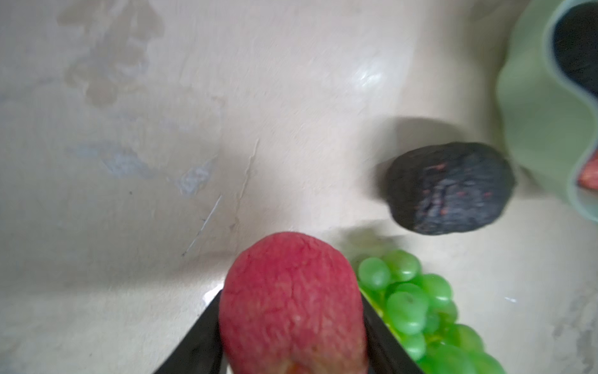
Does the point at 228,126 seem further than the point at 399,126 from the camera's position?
No

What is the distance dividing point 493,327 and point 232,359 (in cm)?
24.5

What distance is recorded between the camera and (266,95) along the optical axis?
13.3 centimetres

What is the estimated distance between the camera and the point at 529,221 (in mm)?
205

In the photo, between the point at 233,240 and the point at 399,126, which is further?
the point at 399,126

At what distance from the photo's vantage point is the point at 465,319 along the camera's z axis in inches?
7.56

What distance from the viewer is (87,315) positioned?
0.379ft

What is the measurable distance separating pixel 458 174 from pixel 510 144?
0.325 ft

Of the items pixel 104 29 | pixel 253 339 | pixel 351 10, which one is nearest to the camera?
pixel 253 339

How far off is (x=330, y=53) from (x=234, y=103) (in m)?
0.072

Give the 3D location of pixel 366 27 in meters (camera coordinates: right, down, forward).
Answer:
(0.047, -0.103, 0.148)

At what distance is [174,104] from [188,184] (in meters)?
0.044

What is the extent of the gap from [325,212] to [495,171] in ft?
0.321

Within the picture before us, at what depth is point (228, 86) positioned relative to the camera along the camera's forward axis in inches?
4.98

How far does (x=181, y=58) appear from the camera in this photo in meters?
0.118

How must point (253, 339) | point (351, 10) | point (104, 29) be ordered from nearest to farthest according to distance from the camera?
point (253, 339), point (104, 29), point (351, 10)

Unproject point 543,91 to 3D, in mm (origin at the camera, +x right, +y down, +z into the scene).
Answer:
(135, -50, 124)

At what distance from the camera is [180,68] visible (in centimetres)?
11.9

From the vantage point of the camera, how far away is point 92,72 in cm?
10.7

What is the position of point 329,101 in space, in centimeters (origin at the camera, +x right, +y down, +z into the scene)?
(2.0, -5.4, 14.4)

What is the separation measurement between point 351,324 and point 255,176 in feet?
0.300

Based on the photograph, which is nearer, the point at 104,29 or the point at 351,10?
the point at 104,29

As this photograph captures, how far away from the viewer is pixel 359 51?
0.484 feet
